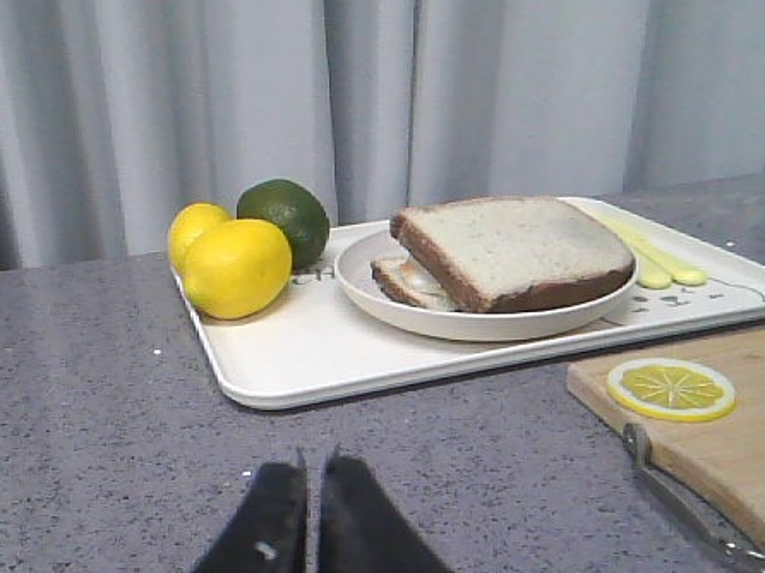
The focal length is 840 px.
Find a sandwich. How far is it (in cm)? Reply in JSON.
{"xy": [496, 254], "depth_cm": 52.4}
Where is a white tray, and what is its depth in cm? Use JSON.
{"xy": [313, 349], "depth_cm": 52.1}
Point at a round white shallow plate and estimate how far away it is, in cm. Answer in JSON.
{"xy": [354, 261], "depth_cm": 61.5}
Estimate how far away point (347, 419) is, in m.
0.441
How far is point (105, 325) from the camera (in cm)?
57.5
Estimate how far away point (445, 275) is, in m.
0.513
